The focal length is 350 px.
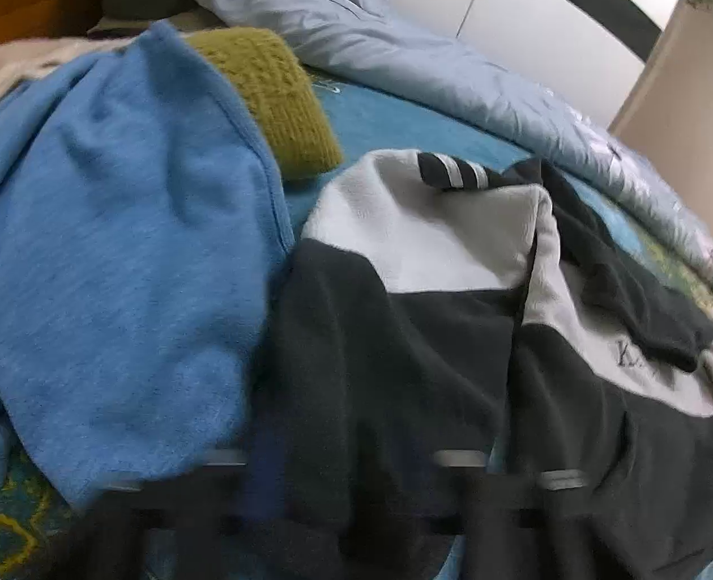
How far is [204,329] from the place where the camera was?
0.111m

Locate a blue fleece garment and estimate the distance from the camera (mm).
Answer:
(92, 270), 91 mm

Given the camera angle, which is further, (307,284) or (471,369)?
(471,369)

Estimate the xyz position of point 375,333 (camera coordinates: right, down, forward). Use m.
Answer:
(0.008, 0.018, 0.144)

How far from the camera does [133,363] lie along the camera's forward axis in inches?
3.74

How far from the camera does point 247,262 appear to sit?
13.0 centimetres

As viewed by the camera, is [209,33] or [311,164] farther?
[311,164]

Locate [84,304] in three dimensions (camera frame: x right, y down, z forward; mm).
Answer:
(-88, 4, 88)

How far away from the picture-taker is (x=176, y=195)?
114mm

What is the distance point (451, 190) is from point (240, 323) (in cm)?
18.8

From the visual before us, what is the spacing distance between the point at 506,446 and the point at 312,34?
513 mm

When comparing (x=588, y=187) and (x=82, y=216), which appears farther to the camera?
(x=588, y=187)

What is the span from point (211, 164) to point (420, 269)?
13.7 centimetres

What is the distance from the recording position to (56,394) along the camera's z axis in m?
0.076

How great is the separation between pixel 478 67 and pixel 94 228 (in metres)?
0.705

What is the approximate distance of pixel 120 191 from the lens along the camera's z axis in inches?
3.91

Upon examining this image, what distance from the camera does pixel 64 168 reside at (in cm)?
8.3

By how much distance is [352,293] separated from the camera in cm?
14.7
